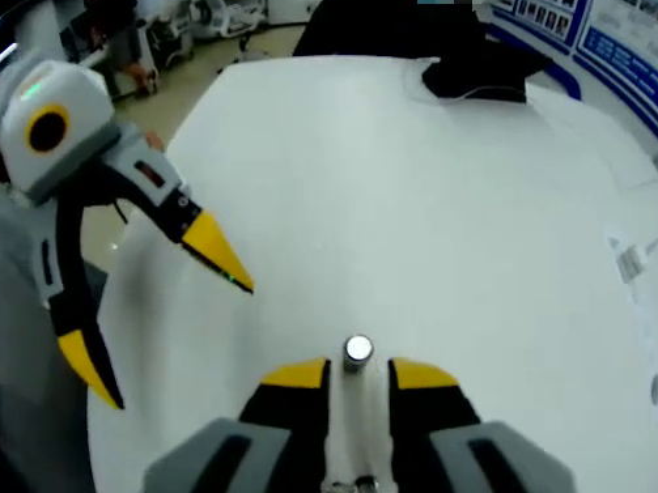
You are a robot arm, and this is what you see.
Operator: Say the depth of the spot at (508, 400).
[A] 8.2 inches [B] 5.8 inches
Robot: B
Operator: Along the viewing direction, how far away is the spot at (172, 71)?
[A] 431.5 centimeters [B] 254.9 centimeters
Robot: B
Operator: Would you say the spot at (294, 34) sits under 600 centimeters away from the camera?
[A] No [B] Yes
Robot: B
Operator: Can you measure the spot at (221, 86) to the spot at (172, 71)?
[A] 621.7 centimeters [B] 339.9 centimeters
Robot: B
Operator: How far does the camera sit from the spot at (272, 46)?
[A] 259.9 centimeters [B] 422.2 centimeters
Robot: A
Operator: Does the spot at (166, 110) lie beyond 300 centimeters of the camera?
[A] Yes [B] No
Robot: B
